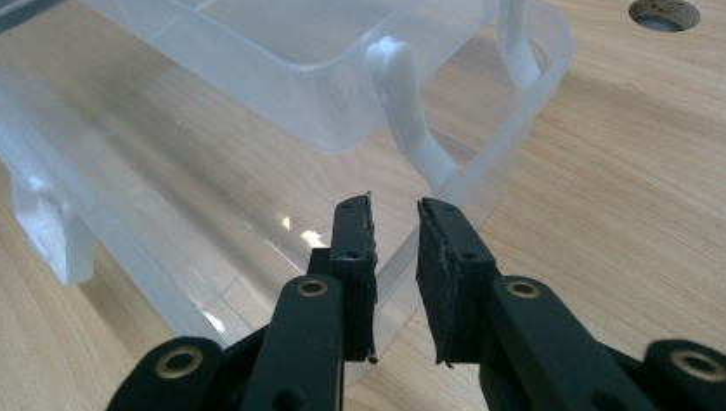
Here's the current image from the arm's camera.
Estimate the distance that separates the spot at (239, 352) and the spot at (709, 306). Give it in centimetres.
About 23.0 centimetres apart.
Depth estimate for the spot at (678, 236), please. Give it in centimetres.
About 20.7 centimetres.
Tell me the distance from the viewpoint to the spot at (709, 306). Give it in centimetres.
Roughly 18.7 centimetres.
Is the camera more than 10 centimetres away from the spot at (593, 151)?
yes
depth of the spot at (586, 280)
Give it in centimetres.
Maybe 20.0 centimetres.
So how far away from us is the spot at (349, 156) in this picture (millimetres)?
About 262 millimetres from the camera.
